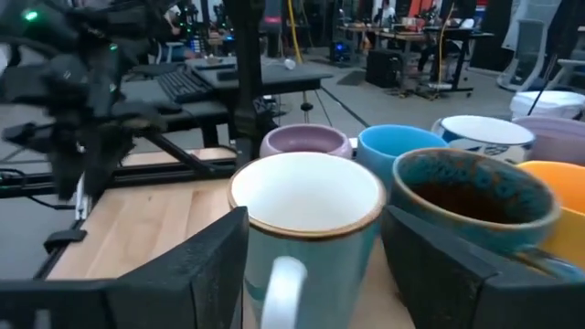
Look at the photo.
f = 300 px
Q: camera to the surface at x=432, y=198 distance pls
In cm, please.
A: About 24.3 centimeters
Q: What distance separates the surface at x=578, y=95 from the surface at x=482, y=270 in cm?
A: About 309.0 centimeters
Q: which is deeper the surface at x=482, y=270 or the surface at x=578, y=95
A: The surface at x=578, y=95
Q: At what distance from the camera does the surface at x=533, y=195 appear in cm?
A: About 19.9 centimeters
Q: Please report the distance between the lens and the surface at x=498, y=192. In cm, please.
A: About 22.1 centimeters
